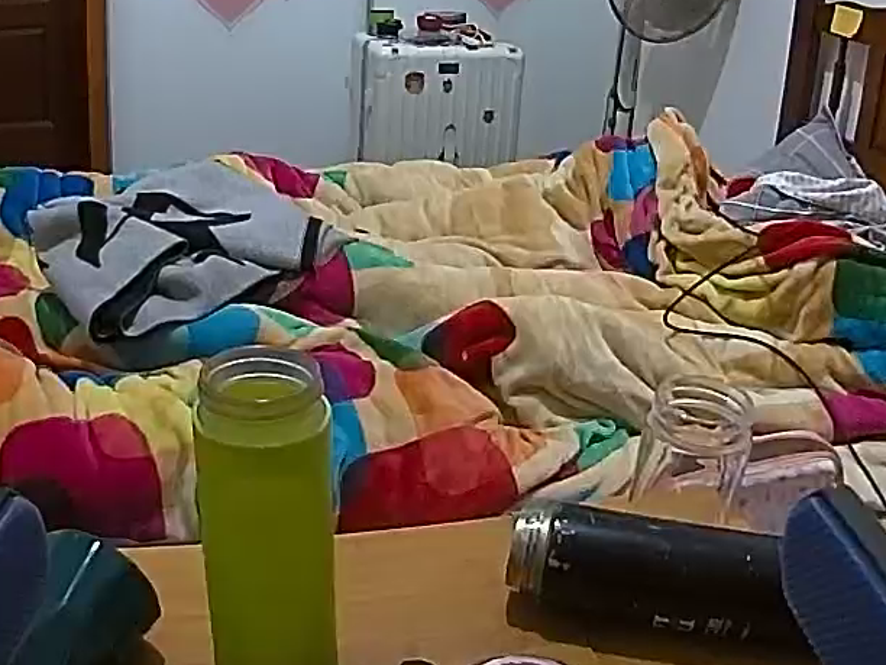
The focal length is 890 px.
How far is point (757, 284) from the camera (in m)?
1.017
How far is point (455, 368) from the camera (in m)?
0.903
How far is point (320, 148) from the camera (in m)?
2.452
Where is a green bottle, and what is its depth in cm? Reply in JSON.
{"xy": [259, 420], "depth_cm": 35.9}
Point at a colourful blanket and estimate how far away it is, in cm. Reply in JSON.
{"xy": [492, 329], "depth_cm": 90.1}
